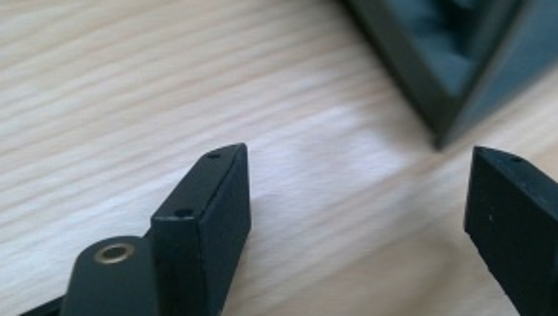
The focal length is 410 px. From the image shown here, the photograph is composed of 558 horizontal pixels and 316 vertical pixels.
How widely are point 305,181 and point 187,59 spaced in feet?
0.19

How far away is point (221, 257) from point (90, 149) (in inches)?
2.57

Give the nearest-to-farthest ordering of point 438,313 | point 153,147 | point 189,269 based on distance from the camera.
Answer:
point 189,269 → point 438,313 → point 153,147

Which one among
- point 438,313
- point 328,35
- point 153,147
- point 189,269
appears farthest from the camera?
point 328,35

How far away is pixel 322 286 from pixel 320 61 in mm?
73

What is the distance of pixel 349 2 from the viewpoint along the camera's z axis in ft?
0.50

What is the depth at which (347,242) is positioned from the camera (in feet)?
0.36

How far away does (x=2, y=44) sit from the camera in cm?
13.8

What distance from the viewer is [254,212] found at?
11.3 cm

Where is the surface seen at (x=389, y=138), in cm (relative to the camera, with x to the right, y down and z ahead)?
(3.4, -0.6, 12.5)

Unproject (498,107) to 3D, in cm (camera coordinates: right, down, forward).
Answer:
(7.3, -1.7, 13.0)

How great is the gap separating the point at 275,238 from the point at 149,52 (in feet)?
0.24

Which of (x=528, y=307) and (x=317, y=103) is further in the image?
(x=317, y=103)

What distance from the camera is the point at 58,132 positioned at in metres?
0.12

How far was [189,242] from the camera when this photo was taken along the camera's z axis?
6.7 centimetres

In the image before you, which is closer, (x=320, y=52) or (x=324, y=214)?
(x=324, y=214)

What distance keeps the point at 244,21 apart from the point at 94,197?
7.6cm

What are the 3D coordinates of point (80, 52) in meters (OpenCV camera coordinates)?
(-0.063, -0.034, 0.138)

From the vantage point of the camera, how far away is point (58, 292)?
10.3 cm

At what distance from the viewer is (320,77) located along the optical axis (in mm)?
135

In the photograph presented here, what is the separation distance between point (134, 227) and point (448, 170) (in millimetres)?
89

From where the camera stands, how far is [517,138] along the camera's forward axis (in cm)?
12.5

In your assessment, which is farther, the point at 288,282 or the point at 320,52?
the point at 320,52
